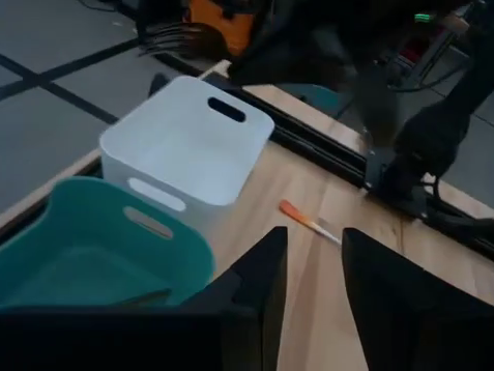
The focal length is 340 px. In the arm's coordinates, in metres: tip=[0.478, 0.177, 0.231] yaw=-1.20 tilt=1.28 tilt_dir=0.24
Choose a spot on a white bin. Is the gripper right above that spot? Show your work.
White bin: at (180, 152)
Going straight down, the gripper lands: below the picture
Gap right in the picture ≈ -0.083 m
Gap up in the picture ≈ 0.305 m
Picture right, in the arm's axes = (cos(yaw), sin(yaw)) = (cos(-1.20), sin(-1.20)) = (0.362, -0.932)
Picture up, in the arm's axes = (-sin(yaw), cos(yaw)) = (0.932, 0.362)
Move = gap right · picture right + gap up · picture up = -0.083 · (0.362, -0.932) + 0.305 · (0.932, 0.362) = (0.254, 0.188) m
Goal = tip + move = (0.478, 0.177) + (0.254, 0.188) = (0.732, 0.365) m
Length of the move = √(0.254² + 0.188²) = 0.316 m
Lined up (within 0.02 m)? 0.316 ≥ 0.02, so no
